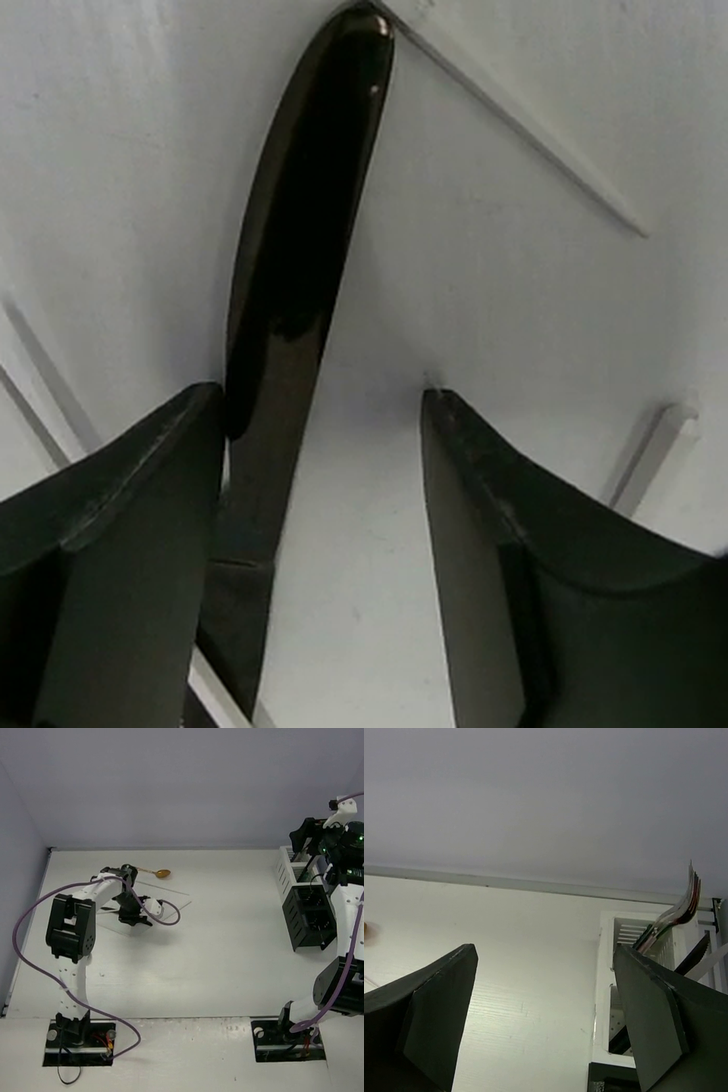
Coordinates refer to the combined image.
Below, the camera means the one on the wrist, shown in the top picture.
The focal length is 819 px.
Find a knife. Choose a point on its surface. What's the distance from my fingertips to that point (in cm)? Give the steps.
Where the fingertips would meet: pixel (326, 406), depth ≈ 14.9 cm
Knife: pixel (304, 218), depth ≈ 12.6 cm
Forward = object depth - fingertip depth = 12.6 - 14.9 = -2.3 cm
Right of the fingertips ≈ -0.3 cm
Down from the fingertips ≈ -3.2 cm
Total distance = √(forward² + right² + down²) = √((-2.3)² + (-0.3)² + (-3.2)²) = 4.0 cm
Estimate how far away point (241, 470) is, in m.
0.15
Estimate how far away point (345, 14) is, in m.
0.11
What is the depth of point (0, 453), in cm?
16.2
